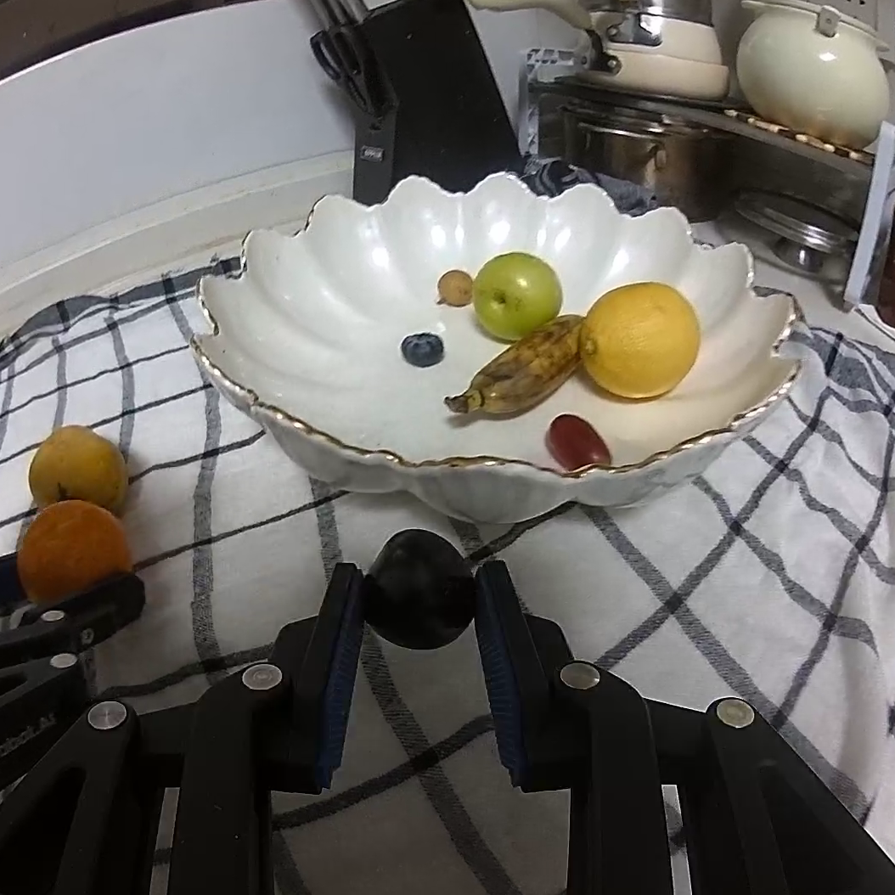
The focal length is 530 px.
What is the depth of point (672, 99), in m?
0.37
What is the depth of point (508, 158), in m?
0.47
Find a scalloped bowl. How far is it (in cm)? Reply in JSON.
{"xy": [326, 442], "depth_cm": 14.6}
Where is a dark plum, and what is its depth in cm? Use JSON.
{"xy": [421, 599], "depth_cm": 11.3}
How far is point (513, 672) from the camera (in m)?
0.08
